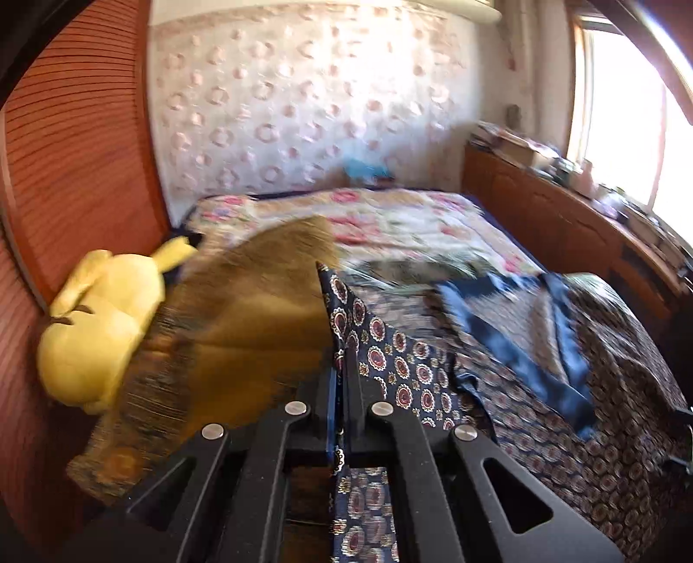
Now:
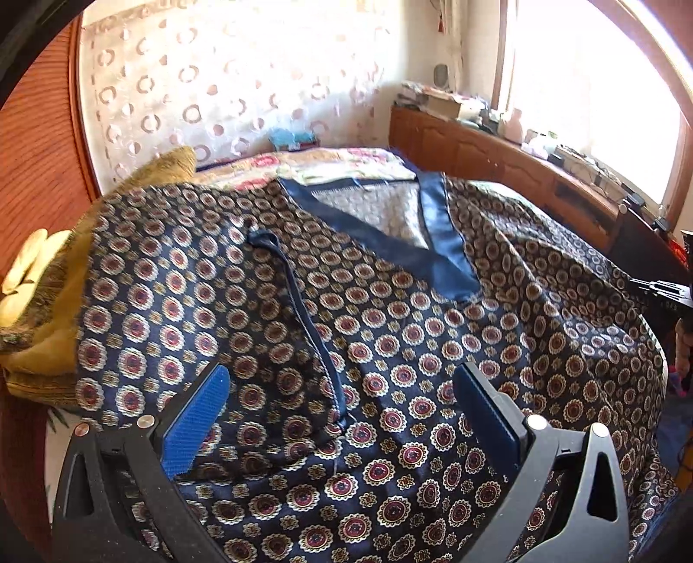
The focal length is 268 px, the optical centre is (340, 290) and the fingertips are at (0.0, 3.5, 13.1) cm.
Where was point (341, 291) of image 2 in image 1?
[512, 438]
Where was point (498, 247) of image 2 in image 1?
[613, 379]
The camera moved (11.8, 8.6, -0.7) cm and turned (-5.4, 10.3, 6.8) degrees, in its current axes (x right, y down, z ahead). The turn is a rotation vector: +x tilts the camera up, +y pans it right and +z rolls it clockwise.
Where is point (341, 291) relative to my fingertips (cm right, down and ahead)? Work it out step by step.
Match in image 1: (512, 438)
Lens distortion: too large to triangulate
Depth ≈ 19.2 cm
Right of the camera = (x − centre x) × depth ÷ focal length = (341 − 340) × 19.2 ÷ 268 = 0.1 cm
Down from the camera = (y − centre y) × depth ÷ focal length = (291 − 290) × 19.2 ÷ 268 = 0.1 cm
From the fingertips = (right, down, depth) − fingertips = (0.1, 0.1, 19.2) − (0.0, 3.5, 13.1) = (0.1, -3.4, 6.1) cm
Between the fingers? no
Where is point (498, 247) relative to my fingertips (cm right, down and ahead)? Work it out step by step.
Match in image 1: (613, 379)
Lens distortion: too large to triangulate
Depth ≈ 21.9 cm
Right of the camera ≈ 15.0 cm
Down from the camera ≈ -4.1 cm
From the fingertips = (right, down, depth) − fingertips = (15.0, -4.1, 21.9) − (0.0, 3.5, 13.1) = (15.0, -7.6, 8.8) cm
Between the fingers? no
